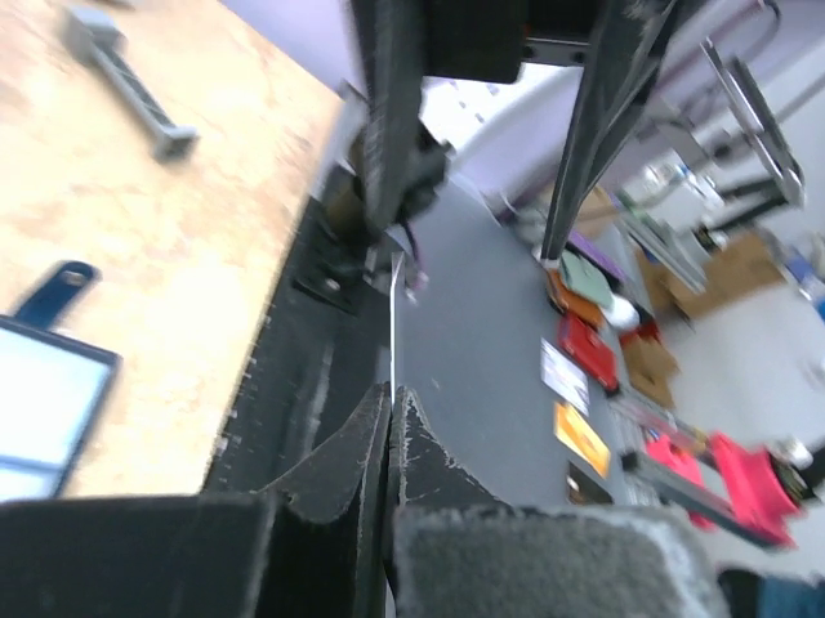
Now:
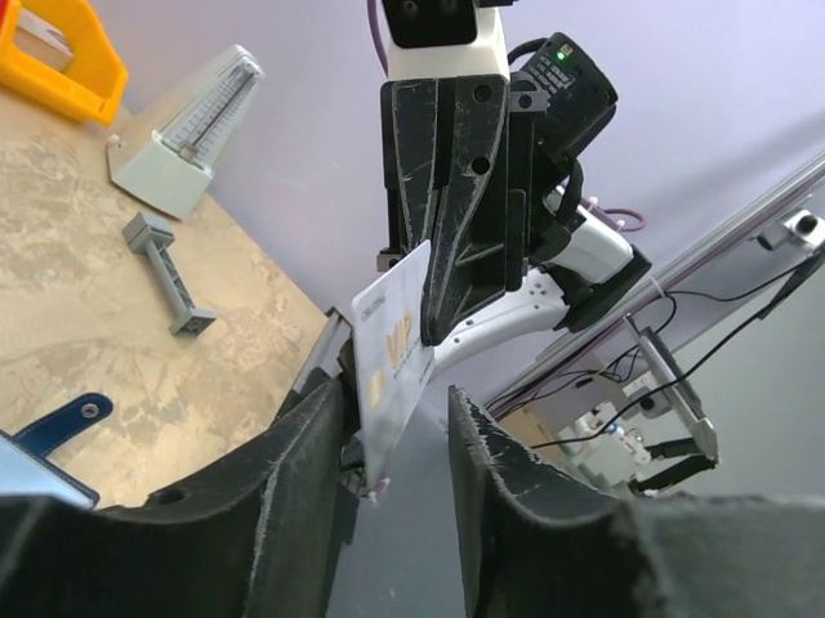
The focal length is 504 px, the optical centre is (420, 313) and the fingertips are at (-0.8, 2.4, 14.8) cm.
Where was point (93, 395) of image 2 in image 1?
[71, 264]
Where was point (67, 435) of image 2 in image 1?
[65, 304]
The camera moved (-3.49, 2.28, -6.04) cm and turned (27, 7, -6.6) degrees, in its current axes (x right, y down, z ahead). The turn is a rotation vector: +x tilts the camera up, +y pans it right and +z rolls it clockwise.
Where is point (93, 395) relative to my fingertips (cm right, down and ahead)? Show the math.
In image 1: (71, 264)
Lens distortion: small
Corrected for the turn = (71, 264) rotated by (-27, -7, 6.6) degrees = (-57, 466)
Disparity in x = -57 - 93 = -150 px
Pixels from centre = -57 - 420 = -477 px
Depth = (focal length × move right - pixels from centre × move ahead) / disparity = (504 × (-3.49) - (-477) × (-6.04)) / (-150) = (-1758.96 - 2881.08) / (-150) = -4640.04 / (-150) = 30.9 cm
Right of the camera ≈ -20.3 cm
Down from the camera ≈ 5.1 cm
Offset = (right, down, depth) - fingertips = (-20.3, 5.1, 30.9) - (-0.8, 2.4, 14.8) = (-19.5, 2.7, 16.1) cm
Between the fingers? no
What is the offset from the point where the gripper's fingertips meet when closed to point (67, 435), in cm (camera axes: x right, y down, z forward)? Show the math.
In image 1: (65, 304)
Lens distortion: small
Corrected for the turn = (65, 304) rotated by (-27, -7, 6.6) degrees = (-89, 515)
Disparity in x = -89 - 67 = -156 px
Pixels from centre = -89 - 420 = -509 px
Depth = (focal length × move right - pixels from centre × move ahead) / disparity = (504 × (-3.49) - (-509) × (-6.04)) / (-156) = (-1758.96 - 3074.36) / (-156) = -4833.32 / (-156) = 31.0 cm
Right of the camera ≈ -22.0 cm
Down from the camera ≈ 7.7 cm
Offset = (right, down, depth) - fingertips = (-22.0, 7.7, 31.0) - (-0.8, 2.4, 14.8) = (-21.2, 5.3, 16.2) cm
Between the fingers? no
